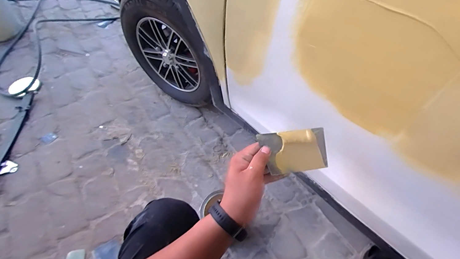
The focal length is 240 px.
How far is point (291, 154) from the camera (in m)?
0.425
